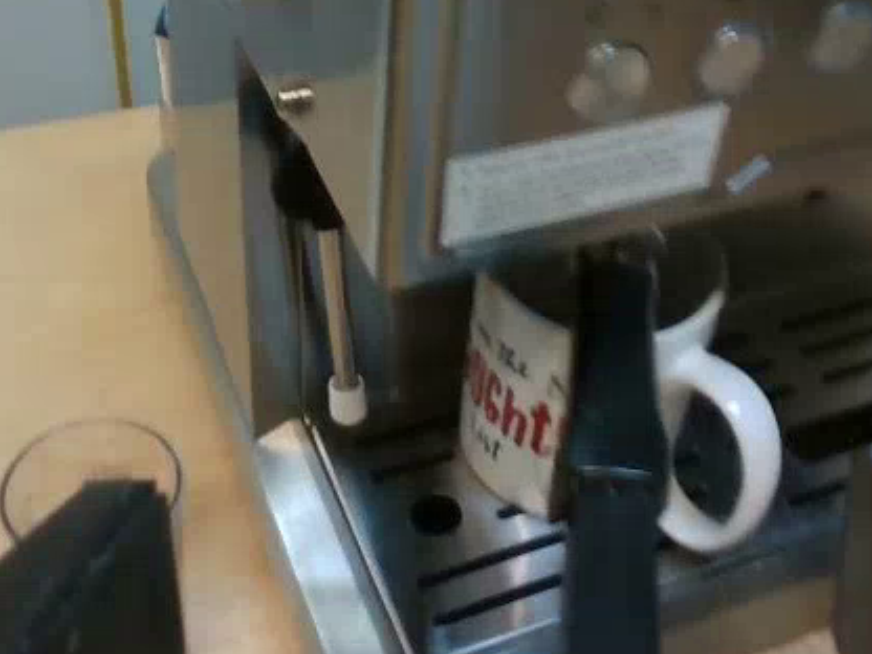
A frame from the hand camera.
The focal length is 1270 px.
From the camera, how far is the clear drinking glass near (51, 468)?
38.6 cm
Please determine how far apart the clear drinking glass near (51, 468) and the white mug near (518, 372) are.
14.6 cm
